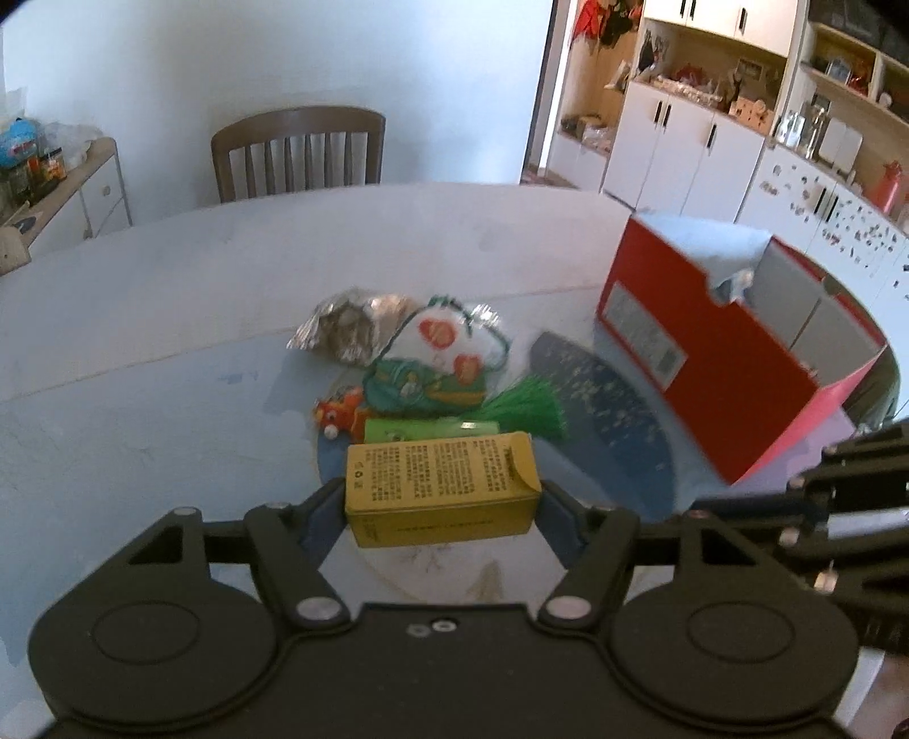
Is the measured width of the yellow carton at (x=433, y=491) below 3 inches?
yes
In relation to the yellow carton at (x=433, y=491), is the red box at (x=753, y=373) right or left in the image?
right
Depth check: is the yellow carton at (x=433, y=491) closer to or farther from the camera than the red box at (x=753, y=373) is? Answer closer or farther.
closer
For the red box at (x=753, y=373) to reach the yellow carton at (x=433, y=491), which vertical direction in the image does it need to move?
down
